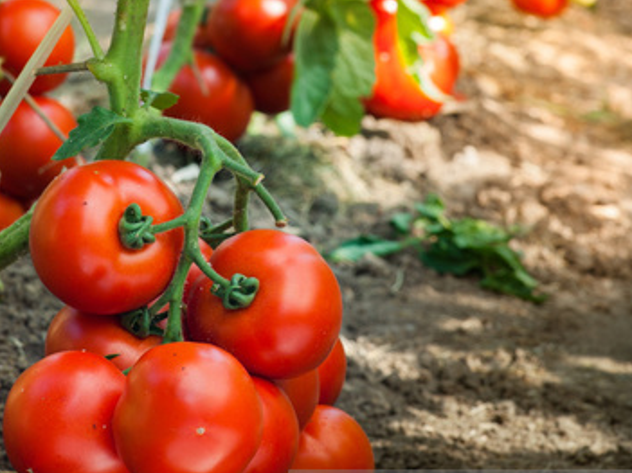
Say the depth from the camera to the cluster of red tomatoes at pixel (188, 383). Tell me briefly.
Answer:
808 millimetres.
